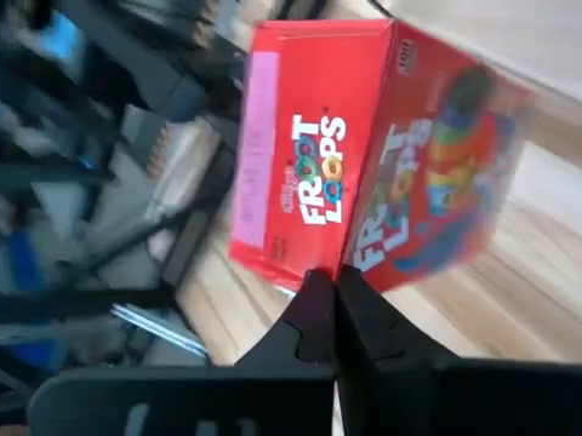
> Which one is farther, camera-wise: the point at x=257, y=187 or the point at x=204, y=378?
The point at x=257, y=187.
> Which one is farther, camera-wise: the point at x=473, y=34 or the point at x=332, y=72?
The point at x=473, y=34.
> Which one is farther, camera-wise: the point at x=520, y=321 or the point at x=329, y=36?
The point at x=520, y=321.
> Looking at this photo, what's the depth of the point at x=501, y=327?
About 35.0 centimeters.
